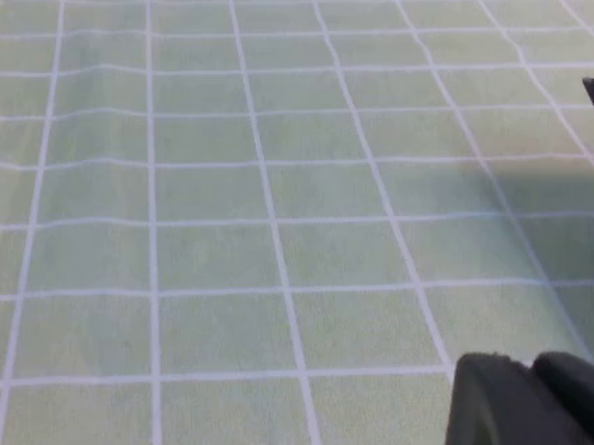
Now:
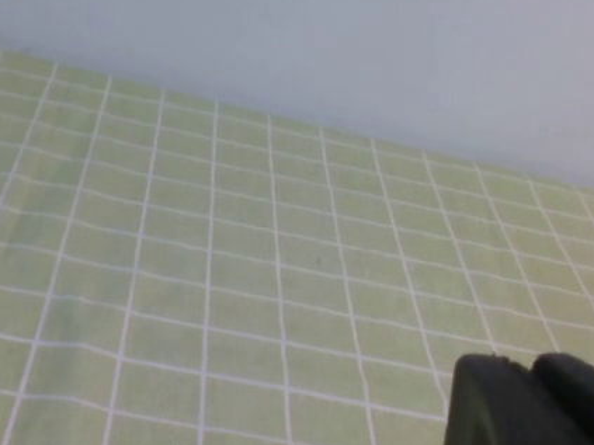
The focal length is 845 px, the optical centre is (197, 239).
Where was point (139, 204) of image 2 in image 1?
out of view
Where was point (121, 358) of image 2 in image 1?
[150, 73]
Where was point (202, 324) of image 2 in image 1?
[233, 33]
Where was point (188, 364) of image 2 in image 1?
[225, 67]
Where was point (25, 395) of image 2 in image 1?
[54, 116]
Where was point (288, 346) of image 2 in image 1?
[332, 35]
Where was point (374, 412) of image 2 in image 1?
[441, 71]
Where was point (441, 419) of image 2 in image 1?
[518, 65]
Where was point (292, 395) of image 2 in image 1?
[346, 74]
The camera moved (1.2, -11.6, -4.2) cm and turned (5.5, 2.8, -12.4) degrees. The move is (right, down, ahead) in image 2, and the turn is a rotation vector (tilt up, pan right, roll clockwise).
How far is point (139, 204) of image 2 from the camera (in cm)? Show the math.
Same point in image 1: out of view, so can't triangulate
Depth by eye ≈ 60.5 cm
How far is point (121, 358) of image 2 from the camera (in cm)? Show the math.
Same point in image 1: (150, 73)
Lens distortion: small
Corrected for the turn = (150, 73) rotated by (-5.5, -2.8, 12.4) degrees = (137, 144)
Disparity in y = 144 - 358 = -214 px
Pixels from centre = 144 - 239 = -95 px
Depth = (focal length * move down - pixels from centre * move ahead) / disparity = (845 * (-11.6) - (-95) * (-4.2)) / (-214) = (-9802 - 399) / (-214) = -10201 / (-214) = 47.7 cm
